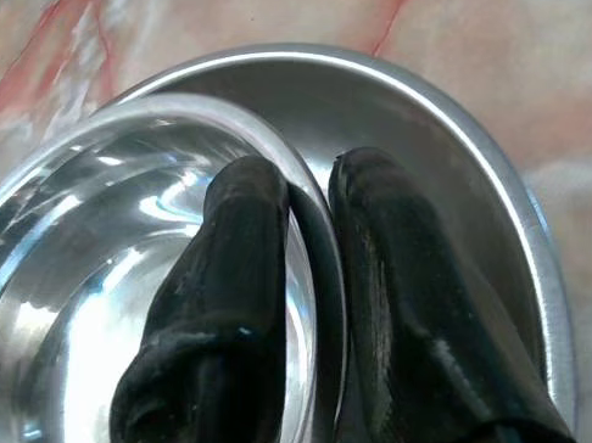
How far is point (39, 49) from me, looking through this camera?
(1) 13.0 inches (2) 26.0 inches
1
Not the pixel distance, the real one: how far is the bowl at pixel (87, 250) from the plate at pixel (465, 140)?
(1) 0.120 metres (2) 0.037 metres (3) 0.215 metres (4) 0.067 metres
1
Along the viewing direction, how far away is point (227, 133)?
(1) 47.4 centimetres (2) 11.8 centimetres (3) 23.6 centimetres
2
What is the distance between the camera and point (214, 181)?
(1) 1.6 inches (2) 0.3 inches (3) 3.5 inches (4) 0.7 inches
3
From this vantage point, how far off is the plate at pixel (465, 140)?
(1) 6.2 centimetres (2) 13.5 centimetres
2
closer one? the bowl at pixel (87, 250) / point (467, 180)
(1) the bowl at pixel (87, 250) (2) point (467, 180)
2
